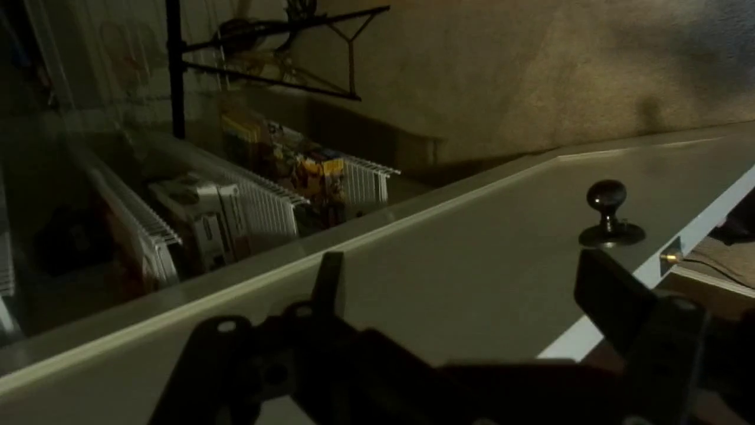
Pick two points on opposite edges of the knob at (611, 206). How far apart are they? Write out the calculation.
True size ~ 7.5 cm
Endpoints: (611, 180), (611, 246)
Apparent size = 246 - 180 = 66 px
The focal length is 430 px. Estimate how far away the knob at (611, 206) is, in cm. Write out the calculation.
Depth = focal length * true size / apparent size = 430 * 7.5 / 66 = 48.9 cm
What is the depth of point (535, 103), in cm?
153.4
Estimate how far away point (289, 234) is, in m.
1.074
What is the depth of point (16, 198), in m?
1.915
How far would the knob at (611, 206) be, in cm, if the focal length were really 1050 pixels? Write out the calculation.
Depth = focal length * true size / apparent size = 1050 * 7.5 / 66 = 119.3 cm
